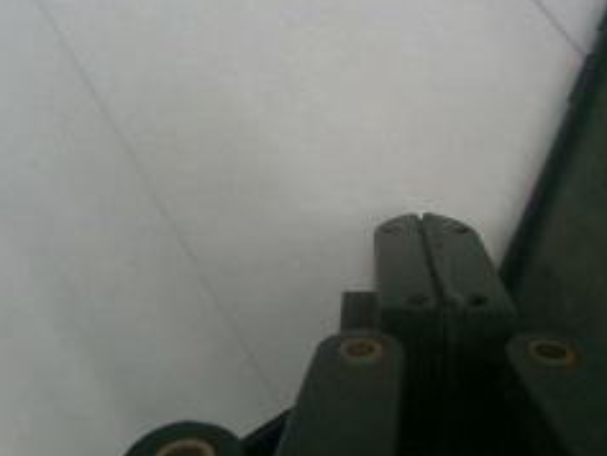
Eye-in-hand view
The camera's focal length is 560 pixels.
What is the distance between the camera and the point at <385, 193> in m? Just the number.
0.116
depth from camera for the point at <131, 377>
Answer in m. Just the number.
0.122
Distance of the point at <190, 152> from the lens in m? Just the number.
0.128
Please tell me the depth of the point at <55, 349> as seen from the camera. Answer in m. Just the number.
0.127
